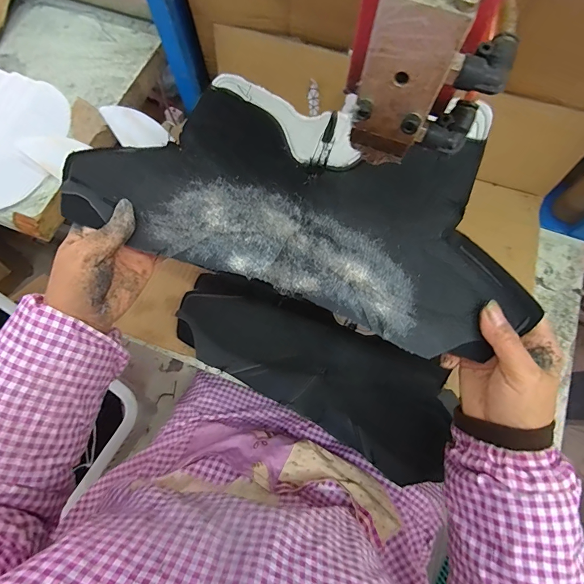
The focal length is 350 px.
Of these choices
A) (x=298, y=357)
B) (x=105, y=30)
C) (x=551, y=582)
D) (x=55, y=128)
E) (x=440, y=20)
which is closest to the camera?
(x=440, y=20)

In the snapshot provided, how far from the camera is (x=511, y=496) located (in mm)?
263

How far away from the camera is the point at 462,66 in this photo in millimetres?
150

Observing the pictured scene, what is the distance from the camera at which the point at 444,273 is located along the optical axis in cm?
28.6

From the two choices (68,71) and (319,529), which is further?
(68,71)

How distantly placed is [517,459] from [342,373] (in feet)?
0.639

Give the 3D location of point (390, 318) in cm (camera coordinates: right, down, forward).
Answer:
(8.1, 2.2, 28.7)

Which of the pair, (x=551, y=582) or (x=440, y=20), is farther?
(x=551, y=582)

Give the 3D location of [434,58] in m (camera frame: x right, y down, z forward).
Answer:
(0.056, -0.093, 0.138)

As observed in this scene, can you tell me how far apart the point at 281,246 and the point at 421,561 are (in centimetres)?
46.0

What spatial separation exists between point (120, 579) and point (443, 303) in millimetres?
289

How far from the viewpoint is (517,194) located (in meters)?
0.531

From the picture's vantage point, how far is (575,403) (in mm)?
743

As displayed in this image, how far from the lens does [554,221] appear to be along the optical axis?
54.1 centimetres

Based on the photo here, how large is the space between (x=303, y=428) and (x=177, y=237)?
1.312ft

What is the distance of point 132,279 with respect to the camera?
328 millimetres

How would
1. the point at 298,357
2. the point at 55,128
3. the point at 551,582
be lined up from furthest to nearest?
the point at 55,128
the point at 298,357
the point at 551,582

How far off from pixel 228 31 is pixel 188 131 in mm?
281

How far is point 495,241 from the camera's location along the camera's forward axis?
50.8 centimetres

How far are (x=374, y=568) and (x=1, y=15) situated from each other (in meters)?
0.916

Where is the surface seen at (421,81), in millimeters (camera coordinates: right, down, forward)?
(55, -90, 149)

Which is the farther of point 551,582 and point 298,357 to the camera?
point 298,357

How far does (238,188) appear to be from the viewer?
30.1cm
